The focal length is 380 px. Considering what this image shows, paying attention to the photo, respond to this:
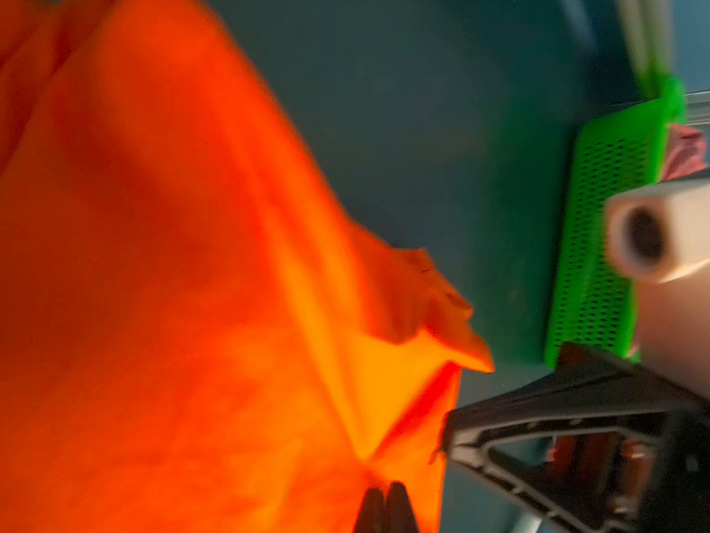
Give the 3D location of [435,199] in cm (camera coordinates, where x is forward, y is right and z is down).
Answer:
(25.7, 5.6, -4.3)

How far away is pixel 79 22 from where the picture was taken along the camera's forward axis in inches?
4.08

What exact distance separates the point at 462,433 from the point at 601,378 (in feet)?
0.218

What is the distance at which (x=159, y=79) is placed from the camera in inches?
4.34

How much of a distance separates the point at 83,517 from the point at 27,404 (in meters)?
0.035

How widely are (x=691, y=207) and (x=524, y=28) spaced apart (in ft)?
0.926

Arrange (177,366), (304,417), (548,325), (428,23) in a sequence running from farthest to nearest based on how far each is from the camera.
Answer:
1. (548,325)
2. (428,23)
3. (304,417)
4. (177,366)

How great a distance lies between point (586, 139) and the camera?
44.1 cm

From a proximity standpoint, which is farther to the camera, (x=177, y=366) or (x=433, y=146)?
(x=433, y=146)

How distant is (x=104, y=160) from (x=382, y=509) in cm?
10.8

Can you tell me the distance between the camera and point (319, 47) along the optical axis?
0.570 feet

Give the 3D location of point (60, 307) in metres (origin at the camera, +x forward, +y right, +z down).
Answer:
(0.106, -0.078, 0.010)

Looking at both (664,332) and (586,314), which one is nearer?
(664,332)

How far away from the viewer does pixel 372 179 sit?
20.9cm

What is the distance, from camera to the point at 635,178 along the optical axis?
390mm

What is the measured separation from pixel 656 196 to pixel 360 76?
0.142 m

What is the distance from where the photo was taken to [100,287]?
4.34 inches

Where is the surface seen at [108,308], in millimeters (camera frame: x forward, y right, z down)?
(111, -69, 11)

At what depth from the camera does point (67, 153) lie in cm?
10.3

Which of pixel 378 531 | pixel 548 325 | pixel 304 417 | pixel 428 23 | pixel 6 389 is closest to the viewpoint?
pixel 378 531

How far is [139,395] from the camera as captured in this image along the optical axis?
11.7 cm

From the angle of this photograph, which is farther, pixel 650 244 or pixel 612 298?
pixel 612 298

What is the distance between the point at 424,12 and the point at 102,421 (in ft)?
0.798
